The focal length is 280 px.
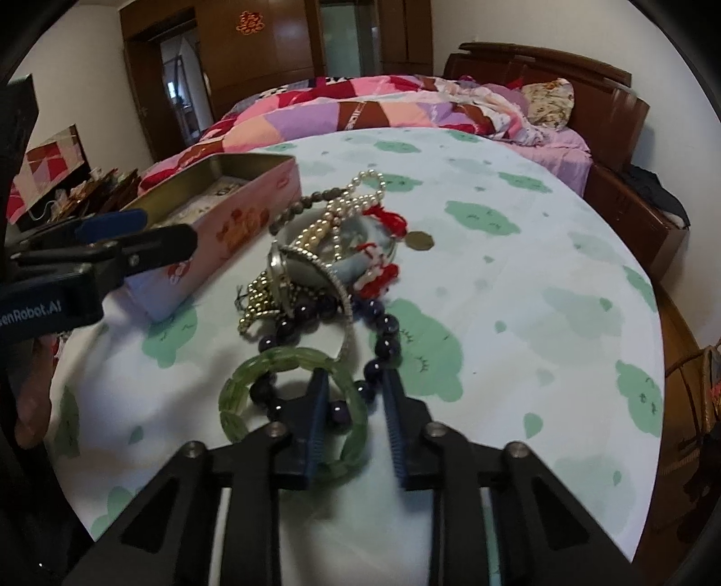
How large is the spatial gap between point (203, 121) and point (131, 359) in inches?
196.55

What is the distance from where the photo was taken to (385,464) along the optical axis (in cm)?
10.3

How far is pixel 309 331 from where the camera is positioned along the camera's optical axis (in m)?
0.156

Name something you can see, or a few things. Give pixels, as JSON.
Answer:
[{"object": "green bracelet", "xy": [234, 397]}]

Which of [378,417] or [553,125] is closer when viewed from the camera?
[378,417]

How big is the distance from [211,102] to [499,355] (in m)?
3.590

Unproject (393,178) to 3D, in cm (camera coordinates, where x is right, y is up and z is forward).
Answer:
(4.5, 14.2, 27.8)

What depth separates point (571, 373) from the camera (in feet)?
0.374

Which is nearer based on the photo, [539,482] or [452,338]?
[539,482]

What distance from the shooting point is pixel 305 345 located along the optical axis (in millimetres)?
151

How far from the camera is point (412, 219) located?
223mm

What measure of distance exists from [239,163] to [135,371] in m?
0.263

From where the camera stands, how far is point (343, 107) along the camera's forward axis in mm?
771

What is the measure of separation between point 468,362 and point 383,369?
0.047 metres

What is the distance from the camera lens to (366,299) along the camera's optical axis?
158mm

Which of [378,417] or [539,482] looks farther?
[378,417]

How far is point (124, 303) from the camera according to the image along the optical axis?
18.2 cm

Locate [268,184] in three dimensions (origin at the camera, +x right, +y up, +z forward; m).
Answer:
(-0.074, 0.109, 0.220)
